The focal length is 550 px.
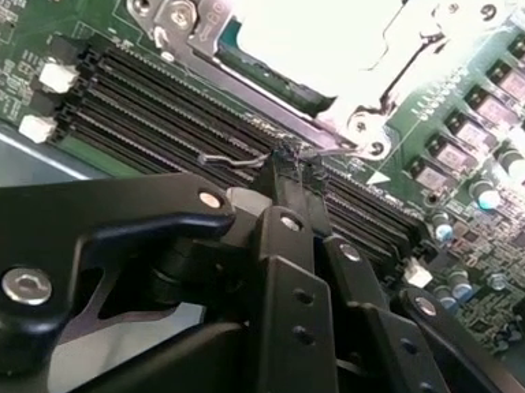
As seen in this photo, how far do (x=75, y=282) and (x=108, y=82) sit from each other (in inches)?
4.72

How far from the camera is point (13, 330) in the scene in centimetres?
6.5

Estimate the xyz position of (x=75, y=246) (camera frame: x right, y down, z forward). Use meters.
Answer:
(-0.028, 0.008, 0.081)

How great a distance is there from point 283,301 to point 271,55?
10.6cm

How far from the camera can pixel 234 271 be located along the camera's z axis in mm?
111

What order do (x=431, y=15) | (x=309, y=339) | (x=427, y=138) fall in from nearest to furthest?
(x=309, y=339)
(x=431, y=15)
(x=427, y=138)

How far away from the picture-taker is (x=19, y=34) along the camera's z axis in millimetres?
179

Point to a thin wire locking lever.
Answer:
(233, 158)

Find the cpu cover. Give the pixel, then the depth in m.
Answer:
(170, 14), 0.170 m

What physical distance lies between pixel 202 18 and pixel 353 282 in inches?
3.94

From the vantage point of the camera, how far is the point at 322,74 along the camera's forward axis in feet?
0.581

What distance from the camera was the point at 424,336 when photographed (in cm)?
10.9

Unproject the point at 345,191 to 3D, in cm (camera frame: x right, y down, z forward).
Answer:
(3.1, -0.2, 20.4)

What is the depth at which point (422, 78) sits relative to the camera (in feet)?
0.599

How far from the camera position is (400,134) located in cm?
19.6

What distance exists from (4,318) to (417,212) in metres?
0.174

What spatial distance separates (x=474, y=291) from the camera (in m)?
0.232

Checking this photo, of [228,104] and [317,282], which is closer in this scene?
[317,282]

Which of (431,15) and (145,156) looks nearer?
(431,15)
